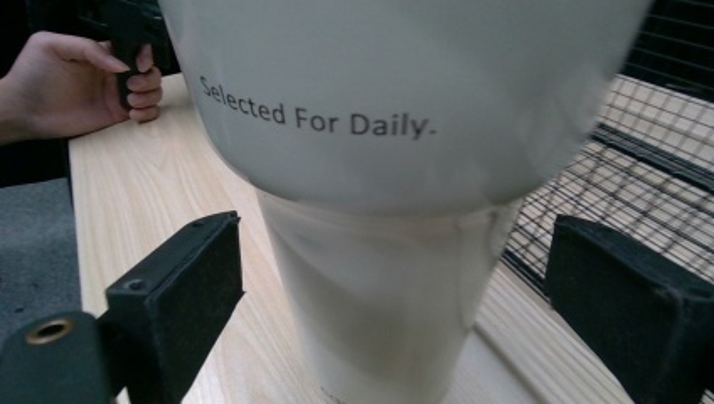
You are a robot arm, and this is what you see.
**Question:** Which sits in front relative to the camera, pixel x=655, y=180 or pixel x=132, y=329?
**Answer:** Pixel x=132, y=329.

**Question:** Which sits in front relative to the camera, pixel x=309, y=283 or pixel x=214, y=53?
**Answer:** Pixel x=214, y=53.

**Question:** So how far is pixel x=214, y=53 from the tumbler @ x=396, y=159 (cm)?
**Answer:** ~3.5 cm.

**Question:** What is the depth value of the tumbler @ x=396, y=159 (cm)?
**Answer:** ~6.2 cm.

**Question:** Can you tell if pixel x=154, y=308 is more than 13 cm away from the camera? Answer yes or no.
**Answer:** No.

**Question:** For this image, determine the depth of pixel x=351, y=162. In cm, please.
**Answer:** ~6.3 cm.

